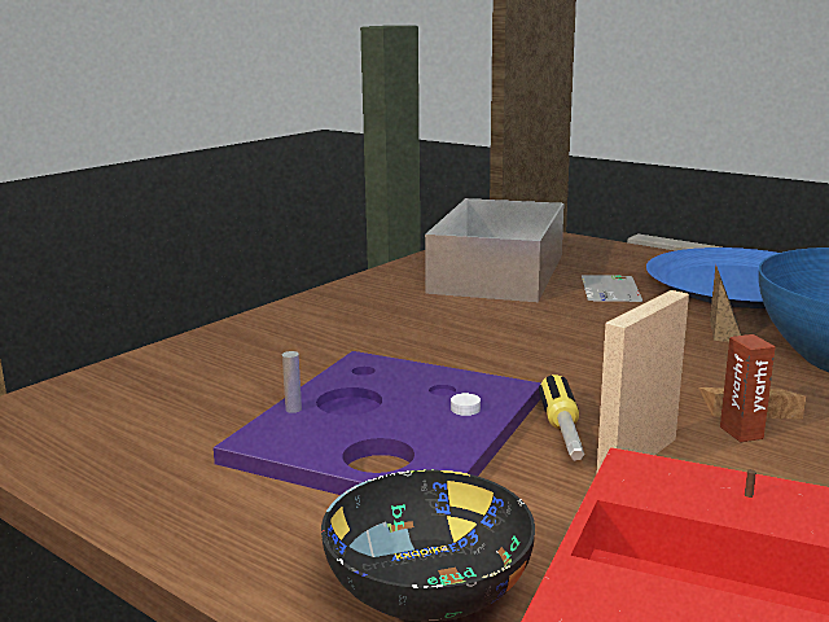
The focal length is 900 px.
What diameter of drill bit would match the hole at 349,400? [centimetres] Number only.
4.8
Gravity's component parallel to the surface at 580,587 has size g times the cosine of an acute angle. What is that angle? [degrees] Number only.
90
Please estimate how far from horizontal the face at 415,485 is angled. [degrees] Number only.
79
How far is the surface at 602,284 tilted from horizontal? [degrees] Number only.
0
